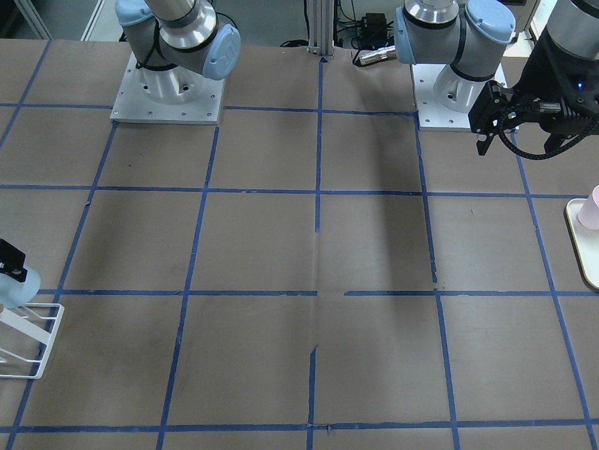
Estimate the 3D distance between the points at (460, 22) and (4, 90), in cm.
111.6
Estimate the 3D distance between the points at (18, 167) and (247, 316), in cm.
64.3
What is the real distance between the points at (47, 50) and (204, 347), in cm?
94.4
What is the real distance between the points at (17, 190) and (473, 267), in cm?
99.2
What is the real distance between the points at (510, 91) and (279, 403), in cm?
60.3
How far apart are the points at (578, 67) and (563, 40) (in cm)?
3.0
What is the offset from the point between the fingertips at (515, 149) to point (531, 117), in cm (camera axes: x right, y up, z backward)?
-1.0, 2.3, 7.8
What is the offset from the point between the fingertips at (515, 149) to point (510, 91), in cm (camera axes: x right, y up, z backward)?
-3.9, 4.8, 9.1
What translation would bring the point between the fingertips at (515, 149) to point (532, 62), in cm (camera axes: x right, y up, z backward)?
-2.8, 6.8, 12.1
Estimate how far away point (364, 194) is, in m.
0.98
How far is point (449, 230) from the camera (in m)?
0.94
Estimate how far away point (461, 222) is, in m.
0.95
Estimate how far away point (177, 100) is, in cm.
106.0
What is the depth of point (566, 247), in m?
0.93
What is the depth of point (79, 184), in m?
0.95
